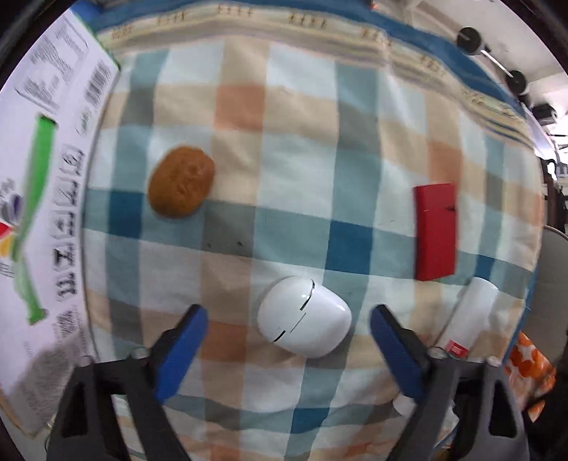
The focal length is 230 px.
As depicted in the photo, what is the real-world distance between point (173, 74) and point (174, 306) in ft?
0.519

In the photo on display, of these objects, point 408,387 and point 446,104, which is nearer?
point 408,387

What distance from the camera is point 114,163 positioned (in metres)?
0.114

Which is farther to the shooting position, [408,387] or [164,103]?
[164,103]

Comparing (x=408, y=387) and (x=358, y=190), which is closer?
(x=408, y=387)

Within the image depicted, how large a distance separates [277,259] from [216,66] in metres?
0.136

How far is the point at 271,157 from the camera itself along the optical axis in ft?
0.418

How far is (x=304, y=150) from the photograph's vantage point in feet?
0.420

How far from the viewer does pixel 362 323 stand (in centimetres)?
13.9

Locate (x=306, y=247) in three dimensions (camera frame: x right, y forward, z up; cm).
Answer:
(1.4, 13.2, -1.0)

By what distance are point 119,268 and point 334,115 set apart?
0.171m

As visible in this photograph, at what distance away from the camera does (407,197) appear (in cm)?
13.5

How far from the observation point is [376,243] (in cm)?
13.6

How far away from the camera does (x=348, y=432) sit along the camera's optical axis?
5.67 inches

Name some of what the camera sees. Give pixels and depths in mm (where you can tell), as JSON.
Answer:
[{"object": "printed cardboard box wall", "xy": [35, 214]}, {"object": "red flat box", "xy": [434, 232], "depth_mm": 132}, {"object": "brown walnut", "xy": [181, 182]}, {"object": "white earbud case", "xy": [303, 317], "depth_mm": 119}]

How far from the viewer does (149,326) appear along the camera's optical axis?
4.84 inches

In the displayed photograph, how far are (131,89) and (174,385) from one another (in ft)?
0.591

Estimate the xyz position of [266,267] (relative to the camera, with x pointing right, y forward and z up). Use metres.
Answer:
(-0.010, 0.131, -0.022)
